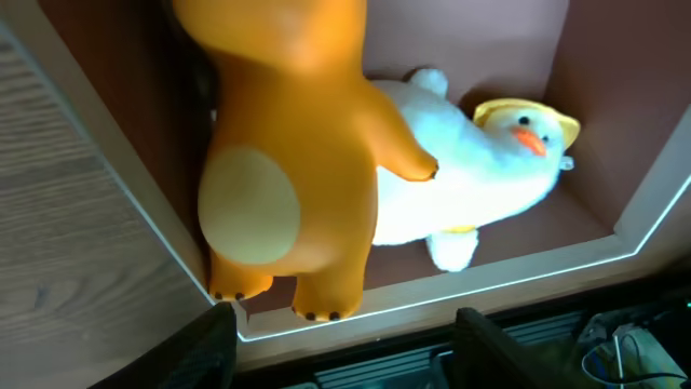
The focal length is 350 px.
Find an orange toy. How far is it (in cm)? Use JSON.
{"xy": [310, 128], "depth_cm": 10.4}
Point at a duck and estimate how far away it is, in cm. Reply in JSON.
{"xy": [498, 151], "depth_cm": 15.6}
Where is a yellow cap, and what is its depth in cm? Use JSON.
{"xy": [569, 124], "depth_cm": 17.2}
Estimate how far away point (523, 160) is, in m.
0.16
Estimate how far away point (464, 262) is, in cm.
16.2
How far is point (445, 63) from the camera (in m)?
0.18
